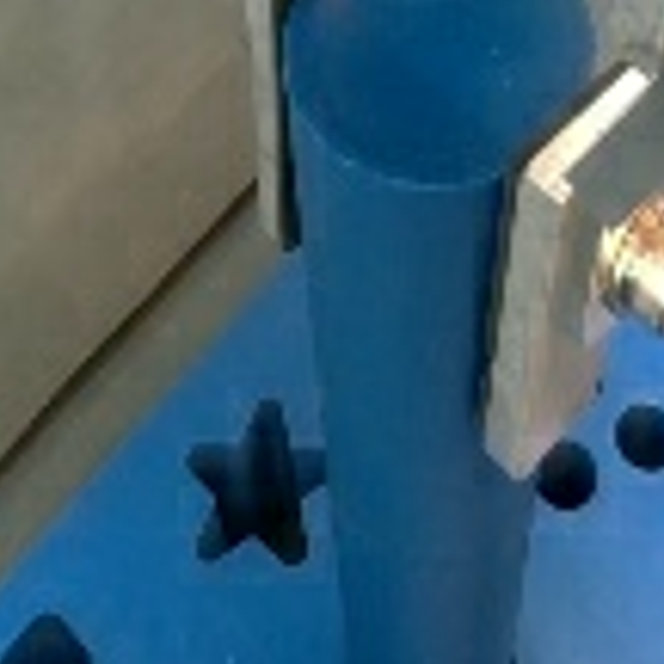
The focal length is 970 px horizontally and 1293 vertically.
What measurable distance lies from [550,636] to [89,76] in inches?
9.23

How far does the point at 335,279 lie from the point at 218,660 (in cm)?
14.0

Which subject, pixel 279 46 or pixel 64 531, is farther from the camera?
pixel 64 531

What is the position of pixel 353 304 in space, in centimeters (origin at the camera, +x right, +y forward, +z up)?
(0.3, 13.4, 0.3)

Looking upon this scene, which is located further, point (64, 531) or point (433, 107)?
point (64, 531)

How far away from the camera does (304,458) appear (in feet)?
0.94

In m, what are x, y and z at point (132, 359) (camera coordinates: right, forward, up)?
(-0.076, 0.371, -0.009)

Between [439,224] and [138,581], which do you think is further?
[138,581]

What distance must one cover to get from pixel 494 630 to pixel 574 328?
0.08 meters

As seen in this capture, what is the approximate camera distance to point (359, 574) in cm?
17.9

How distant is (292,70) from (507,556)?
79mm

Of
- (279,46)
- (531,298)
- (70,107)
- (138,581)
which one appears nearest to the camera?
(531,298)

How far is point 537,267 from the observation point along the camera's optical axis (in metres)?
0.12

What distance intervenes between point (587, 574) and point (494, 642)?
0.07 meters

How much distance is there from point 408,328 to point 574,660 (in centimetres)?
13.8

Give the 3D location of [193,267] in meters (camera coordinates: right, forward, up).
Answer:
(-0.055, 0.392, 0.018)

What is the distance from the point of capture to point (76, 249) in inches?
14.45

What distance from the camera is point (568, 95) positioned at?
124 millimetres

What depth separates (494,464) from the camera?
0.15 meters

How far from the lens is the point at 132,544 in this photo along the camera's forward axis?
272 millimetres

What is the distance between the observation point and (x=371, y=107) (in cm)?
12.6

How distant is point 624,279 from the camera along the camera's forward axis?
113 mm

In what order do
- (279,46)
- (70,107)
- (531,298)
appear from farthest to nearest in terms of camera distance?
(70,107) > (279,46) > (531,298)
